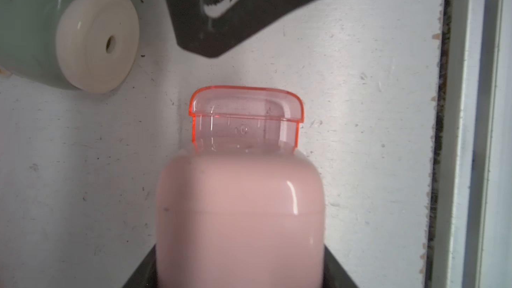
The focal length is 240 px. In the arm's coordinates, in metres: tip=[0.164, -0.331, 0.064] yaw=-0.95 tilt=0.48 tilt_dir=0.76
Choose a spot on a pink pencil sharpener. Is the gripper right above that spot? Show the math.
Pink pencil sharpener: at (240, 213)
Going straight down, the gripper lands at: (228, 245)
Error right in the image ~ 0.006 m
Error up in the image ~ 0.023 m
Image right, in the arm's axes = (cos(yaw), sin(yaw)) = (cos(-0.95), sin(-0.95)) = (0.582, -0.813)
Image up, in the arm's axes = (-sin(yaw), cos(yaw)) = (0.813, 0.582)
Move = error right * image right + error up * image up = 0.006 * (0.582, -0.813) + 0.023 * (0.813, 0.582) = (0.022, 0.009) m
Goal = tip + move = (0.164, -0.331) + (0.022, 0.009) = (0.186, -0.322) m
Length of the move = sqrt(0.022**2 + 0.009**2) = 0.024 m
Lined up (within 0.02 m)? 0.024 >= 0.02, so no
